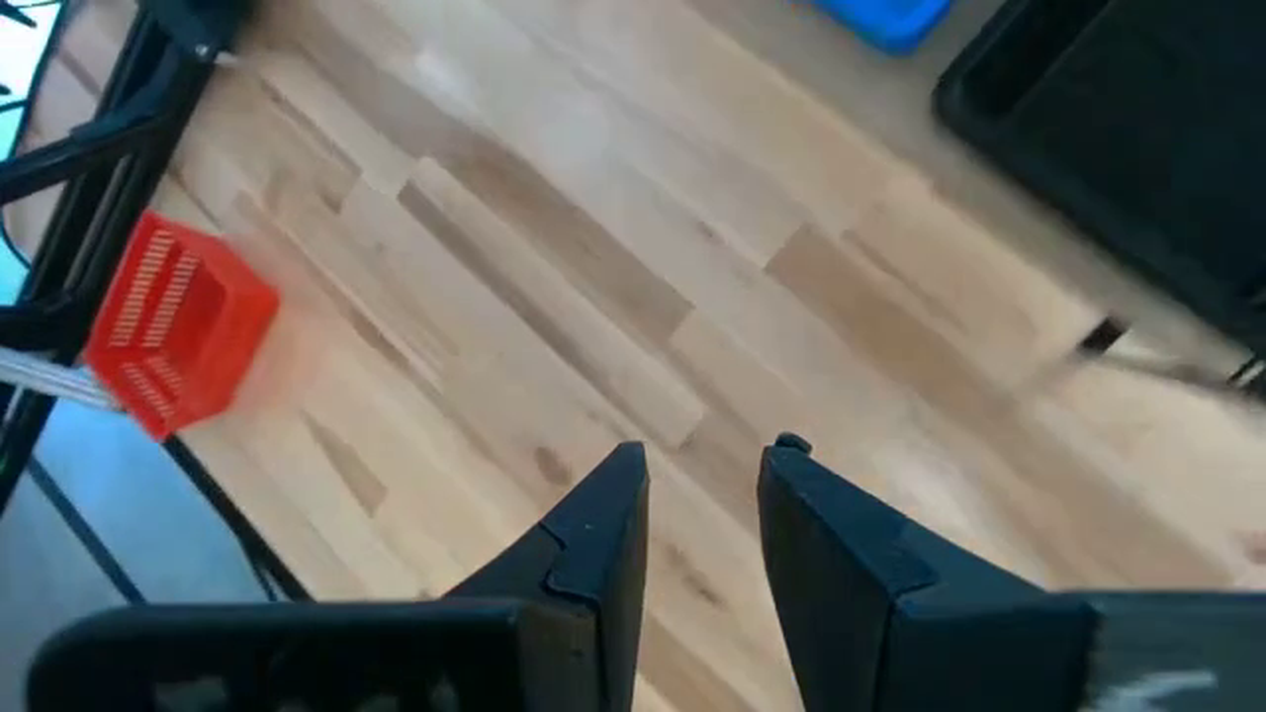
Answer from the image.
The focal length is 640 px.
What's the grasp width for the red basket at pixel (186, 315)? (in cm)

12 centimetres

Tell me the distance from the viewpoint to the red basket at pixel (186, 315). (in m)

0.54 metres

